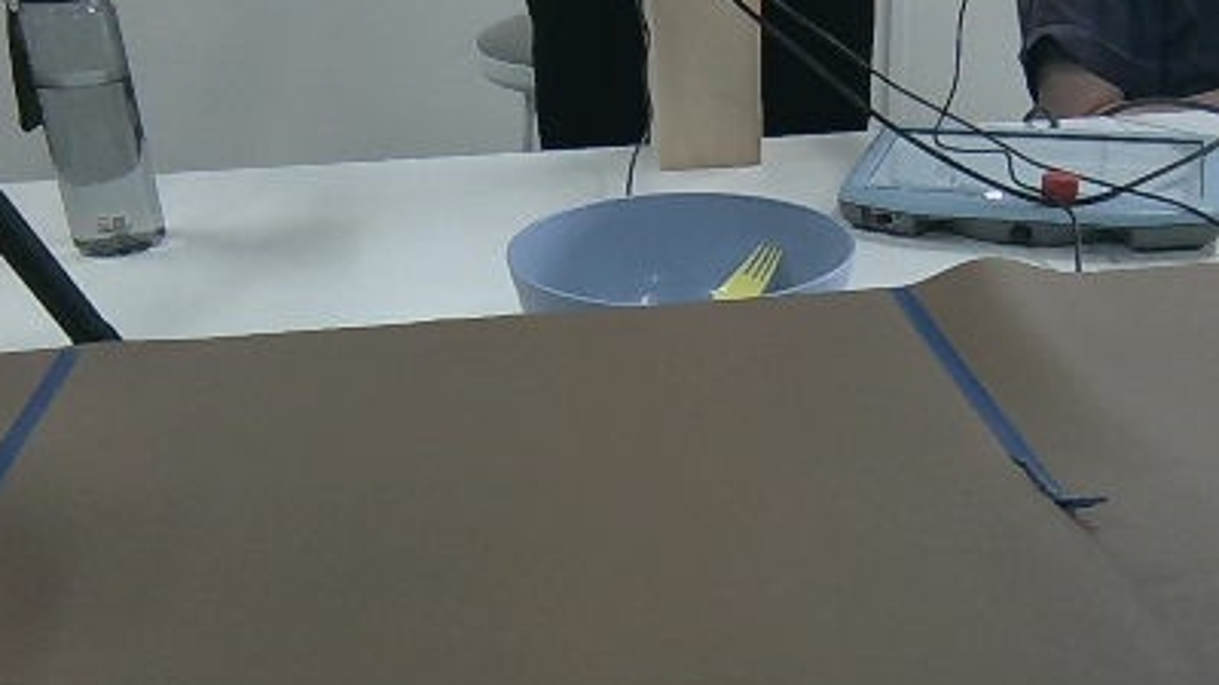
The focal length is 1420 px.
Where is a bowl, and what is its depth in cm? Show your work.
Pixel: (658, 246)
Opposite edges: (508, 258), (849, 238)
Apparent size = √((849 - 508)² + (258 - 238)²) = 342 px
Physical size ≈ 19.6 cm
Depth = focal length × physical size / apparent size = 1420 × 19.6 / 342 = 81.4 cm
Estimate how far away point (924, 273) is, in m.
1.036
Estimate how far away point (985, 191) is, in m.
1.096
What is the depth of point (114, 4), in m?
1.031
